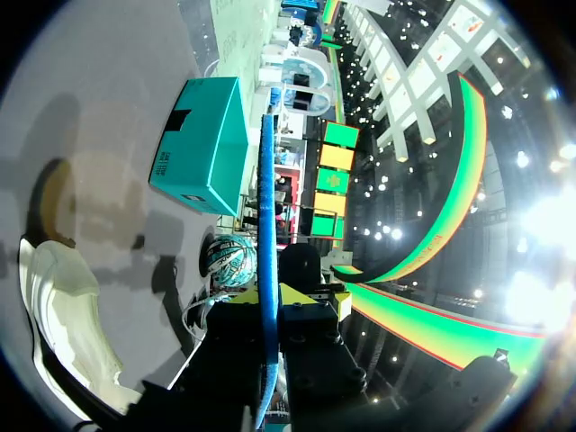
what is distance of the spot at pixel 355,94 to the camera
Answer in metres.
7.02 m
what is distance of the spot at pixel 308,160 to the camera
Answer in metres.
6.79 m
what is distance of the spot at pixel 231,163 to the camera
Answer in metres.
0.71 m
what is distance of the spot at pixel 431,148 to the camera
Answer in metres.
3.77 m
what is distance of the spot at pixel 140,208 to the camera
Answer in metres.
0.31 m
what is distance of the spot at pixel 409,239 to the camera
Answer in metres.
4.40 m
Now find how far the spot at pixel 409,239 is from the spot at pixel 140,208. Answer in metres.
5.62 m
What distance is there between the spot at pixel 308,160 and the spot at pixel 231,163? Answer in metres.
6.45 m
